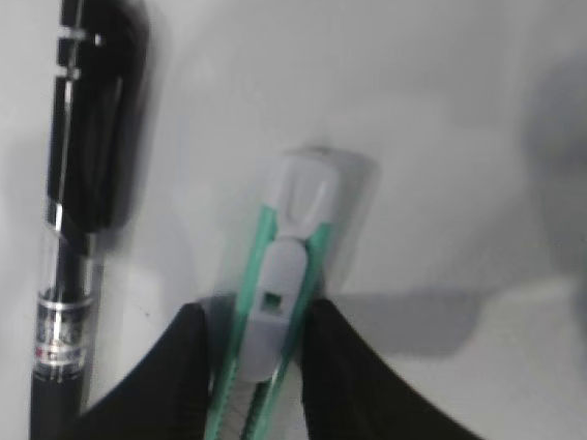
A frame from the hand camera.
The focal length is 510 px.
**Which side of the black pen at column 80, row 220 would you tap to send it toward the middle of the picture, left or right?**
Left

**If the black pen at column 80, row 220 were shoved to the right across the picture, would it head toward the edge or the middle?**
The middle

